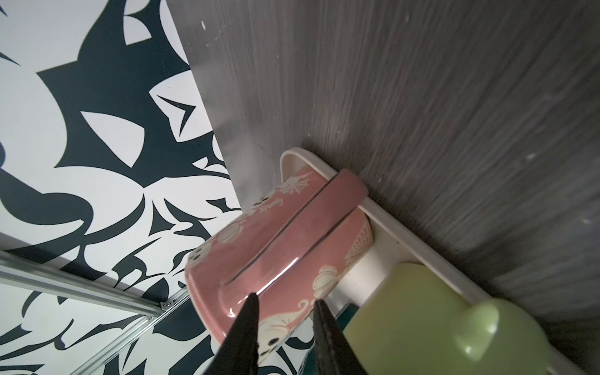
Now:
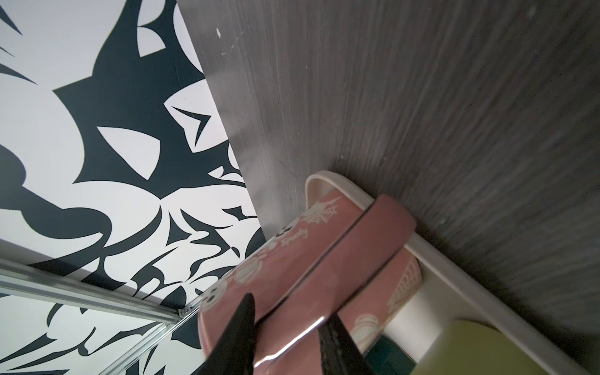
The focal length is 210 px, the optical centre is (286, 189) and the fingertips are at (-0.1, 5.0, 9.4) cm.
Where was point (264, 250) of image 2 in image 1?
[244, 216]
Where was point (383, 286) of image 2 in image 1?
[342, 241]
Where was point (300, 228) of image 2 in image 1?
[276, 198]
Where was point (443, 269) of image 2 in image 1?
[386, 222]
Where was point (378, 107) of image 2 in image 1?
[330, 88]
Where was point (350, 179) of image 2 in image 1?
[316, 154]
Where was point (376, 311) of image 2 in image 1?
[335, 263]
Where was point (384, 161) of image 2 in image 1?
[338, 134]
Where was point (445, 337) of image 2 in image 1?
[387, 278]
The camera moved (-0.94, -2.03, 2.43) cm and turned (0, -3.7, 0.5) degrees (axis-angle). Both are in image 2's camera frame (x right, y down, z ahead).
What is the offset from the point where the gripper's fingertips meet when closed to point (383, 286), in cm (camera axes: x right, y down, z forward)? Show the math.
Match in image 1: (342, 241)
Lens distortion: small
Corrected for the turn = (342, 241) rotated by (0, 3.7, -0.5) degrees = (357, 241)
Parallax in y = 241 − 286 = -45 px
Pixels from centre = 241 − 189 = 52 px
Depth = (focal length × move down − pixels from centre × move ahead) / parallax = (210 × (-2.03) − 52 × 2.43) / (-45) = (-426.3 − 126.36) / (-45) = -552.66 / (-45) = 12.3 cm
Right of the camera ≈ 5.7 cm
Down from the camera ≈ 5.3 cm
From the fingertips = (right, down, depth) − fingertips = (5.7, 5.3, 12.3) − (-0.1, 5.0, 9.4) = (5.8, 0.3, 2.9) cm
Is that point where the fingertips would close? no
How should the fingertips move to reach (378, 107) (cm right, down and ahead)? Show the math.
Match in image 1: (330, 88)
Lens distortion: small
Corrected for the turn = (330, 88) rotated by (0, 3.7, -0.5) degrees = (343, 86)
Parallax in x = 343 − 378 = -35 px
Pixels from centre = 343 − 286 = 57 px
Depth = (focal length × move right − pixels from centre × move ahead) / parallax = (210 × (-0.94) − 57 × 2.43) / (-35) = (-197.4 − 138.51) / (-35) = -335.91 / (-35) = 9.6 cm
Right of the camera ≈ 4.2 cm
Down from the camera ≈ -3.5 cm
From the fingertips = (right, down, depth) − fingertips = (4.2, -3.5, 9.6) − (-0.1, 5.0, 9.4) = (4.3, -8.5, 0.2) cm
Is that point where the fingertips would close? no
